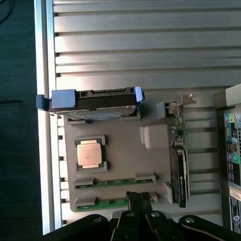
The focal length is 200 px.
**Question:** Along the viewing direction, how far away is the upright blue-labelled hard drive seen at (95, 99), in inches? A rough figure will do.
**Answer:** It's 9 in away.

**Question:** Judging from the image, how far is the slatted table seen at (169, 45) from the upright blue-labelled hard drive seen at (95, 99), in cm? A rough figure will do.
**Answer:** approx 24 cm

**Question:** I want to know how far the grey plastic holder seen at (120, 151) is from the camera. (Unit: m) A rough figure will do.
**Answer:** Roughly 0.37 m from the viewpoint.

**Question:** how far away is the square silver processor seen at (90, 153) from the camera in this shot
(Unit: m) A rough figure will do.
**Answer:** Approximately 0.35 m.

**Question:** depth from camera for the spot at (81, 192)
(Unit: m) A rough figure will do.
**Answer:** I'd estimate 0.37 m.

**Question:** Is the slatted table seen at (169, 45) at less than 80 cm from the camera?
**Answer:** yes

